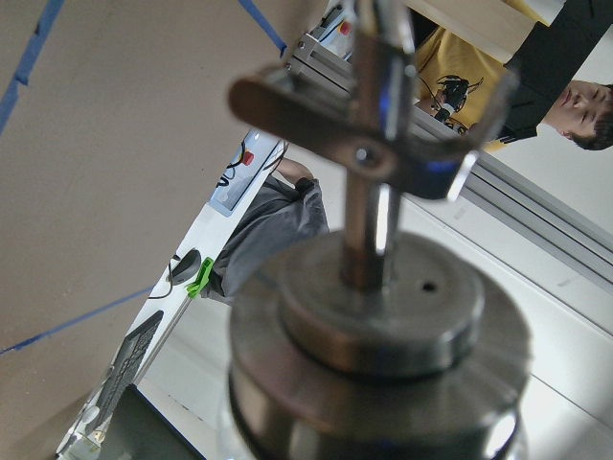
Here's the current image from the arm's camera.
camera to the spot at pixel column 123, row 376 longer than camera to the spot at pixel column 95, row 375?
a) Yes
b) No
a

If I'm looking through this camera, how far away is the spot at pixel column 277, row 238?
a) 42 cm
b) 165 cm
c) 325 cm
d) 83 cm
b

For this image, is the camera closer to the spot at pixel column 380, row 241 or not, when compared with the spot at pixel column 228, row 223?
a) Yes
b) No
a

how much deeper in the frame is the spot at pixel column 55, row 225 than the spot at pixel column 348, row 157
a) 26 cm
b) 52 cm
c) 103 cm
a

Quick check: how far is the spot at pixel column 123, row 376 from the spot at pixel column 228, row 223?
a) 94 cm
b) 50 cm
b

